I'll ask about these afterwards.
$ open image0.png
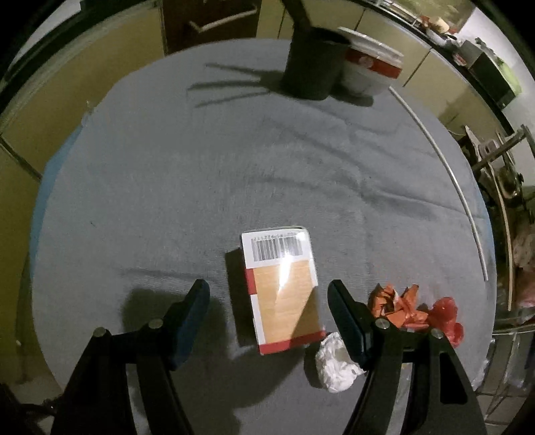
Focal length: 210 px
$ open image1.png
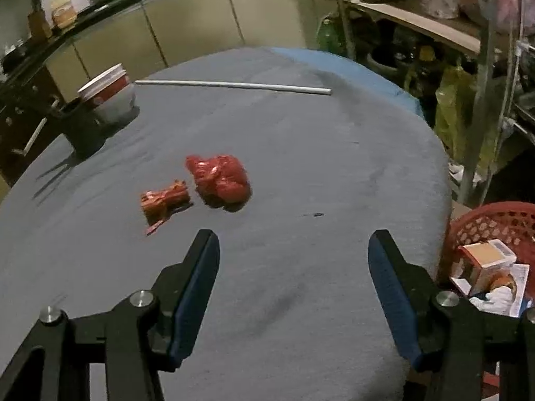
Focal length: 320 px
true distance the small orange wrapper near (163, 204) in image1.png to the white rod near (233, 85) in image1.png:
31.5 centimetres
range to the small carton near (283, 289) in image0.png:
12.5 centimetres
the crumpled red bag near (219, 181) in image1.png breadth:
6.8 centimetres
